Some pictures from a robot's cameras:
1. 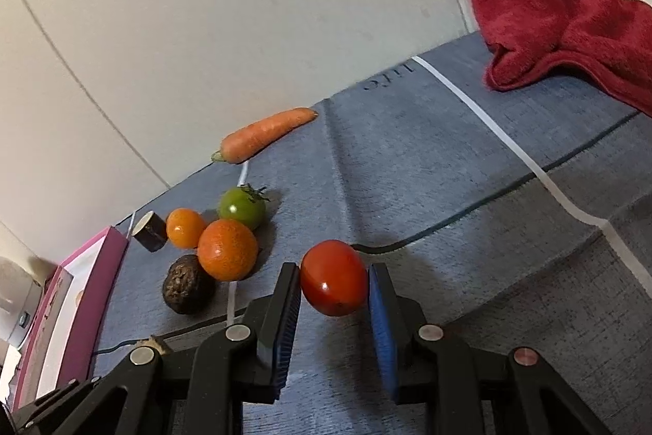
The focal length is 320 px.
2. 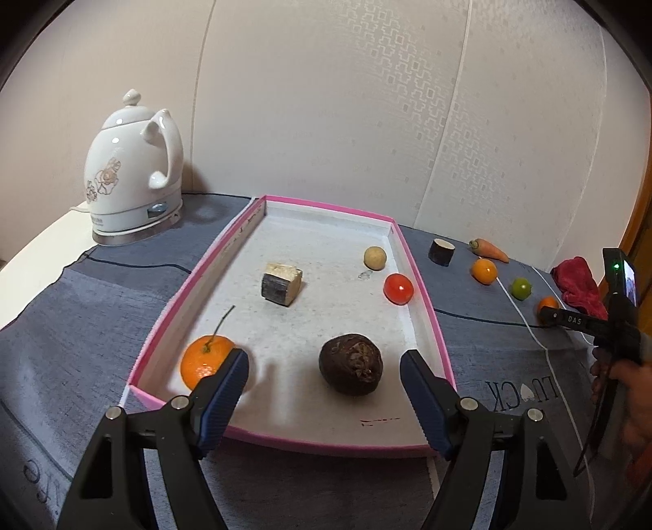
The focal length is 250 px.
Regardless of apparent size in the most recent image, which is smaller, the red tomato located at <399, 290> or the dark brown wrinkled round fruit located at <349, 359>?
the red tomato
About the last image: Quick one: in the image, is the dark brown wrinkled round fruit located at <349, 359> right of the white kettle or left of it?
right
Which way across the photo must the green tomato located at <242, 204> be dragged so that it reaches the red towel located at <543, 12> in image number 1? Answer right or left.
right
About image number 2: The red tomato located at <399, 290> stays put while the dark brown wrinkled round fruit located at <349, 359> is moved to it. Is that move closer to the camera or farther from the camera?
farther
